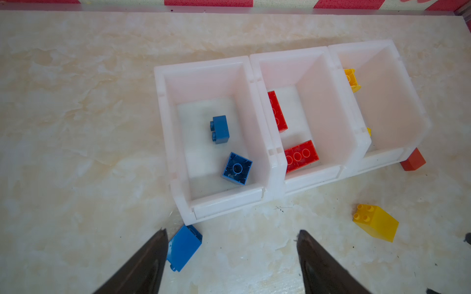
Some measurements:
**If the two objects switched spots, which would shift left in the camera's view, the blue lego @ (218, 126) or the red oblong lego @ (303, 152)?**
The red oblong lego

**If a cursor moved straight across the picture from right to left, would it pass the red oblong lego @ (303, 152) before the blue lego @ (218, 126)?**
Yes

